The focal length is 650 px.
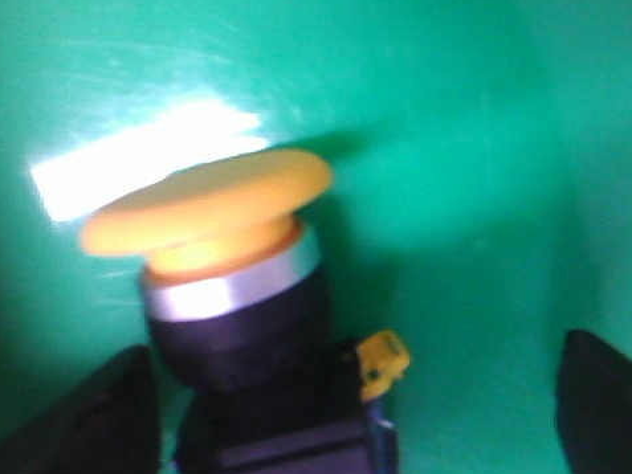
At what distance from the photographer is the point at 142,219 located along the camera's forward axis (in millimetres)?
94

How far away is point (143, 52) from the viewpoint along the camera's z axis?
0.386ft

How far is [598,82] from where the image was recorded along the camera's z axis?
12.0 cm

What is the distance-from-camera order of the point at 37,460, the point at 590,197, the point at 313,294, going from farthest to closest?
the point at 590,197
the point at 313,294
the point at 37,460

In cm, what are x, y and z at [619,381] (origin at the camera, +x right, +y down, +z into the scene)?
(4.4, 2.1, 9.3)

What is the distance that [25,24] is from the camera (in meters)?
0.116

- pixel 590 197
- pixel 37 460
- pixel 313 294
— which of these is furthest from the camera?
pixel 590 197

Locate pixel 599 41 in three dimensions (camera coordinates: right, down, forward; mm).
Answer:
(53, -36, 118)

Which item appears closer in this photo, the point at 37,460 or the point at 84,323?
the point at 37,460

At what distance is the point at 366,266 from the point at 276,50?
0.044 meters

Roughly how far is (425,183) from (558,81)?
31 mm

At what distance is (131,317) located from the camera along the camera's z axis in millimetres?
127

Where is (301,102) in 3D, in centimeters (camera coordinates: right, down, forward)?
(-0.3, -2.5, 12.0)

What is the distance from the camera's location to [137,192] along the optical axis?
0.110 meters

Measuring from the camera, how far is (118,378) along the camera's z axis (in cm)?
10.2

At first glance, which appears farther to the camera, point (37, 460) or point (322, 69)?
point (322, 69)

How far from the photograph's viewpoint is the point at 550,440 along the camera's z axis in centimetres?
13.3

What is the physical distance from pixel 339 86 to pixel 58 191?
5.5 centimetres

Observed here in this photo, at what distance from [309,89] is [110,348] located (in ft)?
0.204

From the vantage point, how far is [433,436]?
5.26 inches

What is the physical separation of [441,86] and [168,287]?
0.061 m

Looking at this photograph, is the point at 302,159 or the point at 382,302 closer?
the point at 302,159
